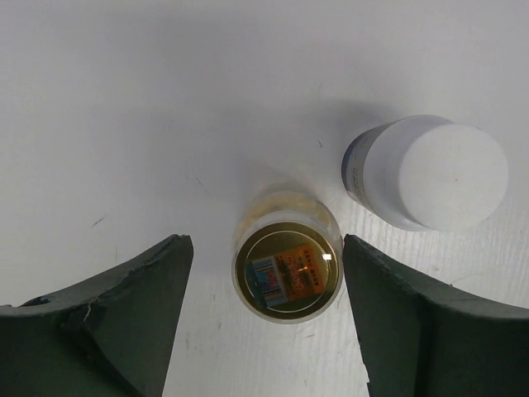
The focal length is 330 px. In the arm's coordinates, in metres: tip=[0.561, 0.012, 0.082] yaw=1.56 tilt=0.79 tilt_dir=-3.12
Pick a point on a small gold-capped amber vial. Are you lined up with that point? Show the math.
Small gold-capped amber vial: pixel (287, 266)
Going straight down, the gripper lands at: (265, 241)
Error right in the image ~ 0.009 m
Error up in the image ~ -0.001 m
Image right, in the arm's axes = (cos(yaw), sin(yaw)) = (cos(1.56), sin(1.56)) = (0.011, 1.000)
Image up, in the arm's axes = (-sin(yaw), cos(yaw)) = (-1.000, 0.011)
Move = error right * image right + error up * image up = 0.009 * (0.011, 1.000) + (-0.001) * (-1.000, 0.011) = (0.001, 0.009) m
Goal = tip + move = (0.561, 0.012) + (0.001, 0.009) = (0.562, 0.021) m
Distance to move = sqrt(0.001**2 + 0.009**2) = 0.009 m
Lined up (within 0.02 m)? 0.009 < 0.02, so yes
